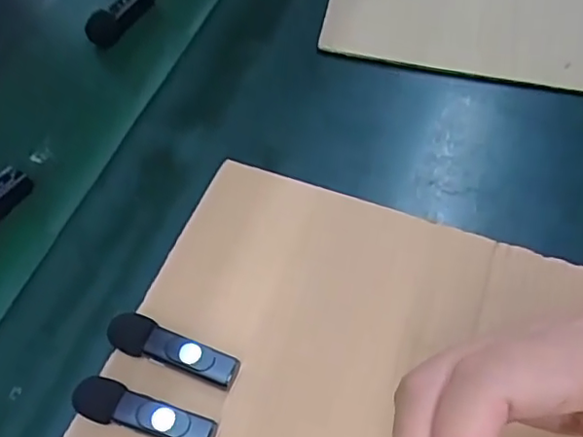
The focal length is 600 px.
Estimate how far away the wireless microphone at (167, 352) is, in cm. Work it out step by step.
Edge pixels: (110, 322), (234, 381)
Real span across the line of sight ≈ 6.6 cm
Span in the image = √((234 − 110)² + (381 − 322)²) = 137 px
Distance = focal length × real span / span in the image = 600 × 6.6 / 137 = 28.9 cm
